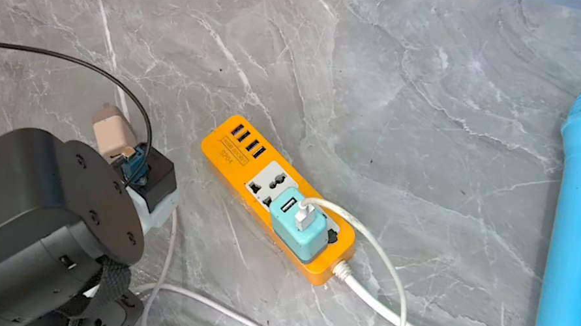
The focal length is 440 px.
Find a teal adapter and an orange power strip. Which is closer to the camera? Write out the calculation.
Teal adapter: at (305, 241), depth ≈ 30.3 cm
Orange power strip: at (244, 157), depth ≈ 38.8 cm
Compare the depths: 30.3 < 38.8
Answer: teal adapter
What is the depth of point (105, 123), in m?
0.405
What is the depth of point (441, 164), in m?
0.397
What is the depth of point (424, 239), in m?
0.371
